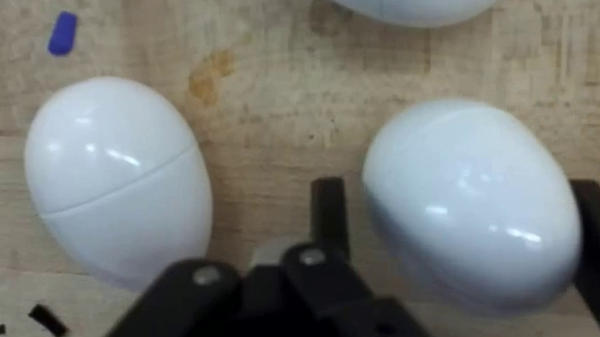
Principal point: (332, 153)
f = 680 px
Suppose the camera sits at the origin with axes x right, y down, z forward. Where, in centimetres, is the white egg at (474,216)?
(3.0, 1.4, 14.4)
